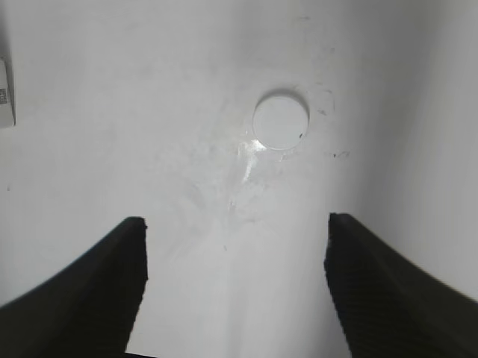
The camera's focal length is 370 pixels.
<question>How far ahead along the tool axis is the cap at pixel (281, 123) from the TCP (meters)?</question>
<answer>0.141 meters</answer>
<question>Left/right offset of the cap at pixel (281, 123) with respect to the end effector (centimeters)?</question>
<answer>3.3 centimeters right</answer>
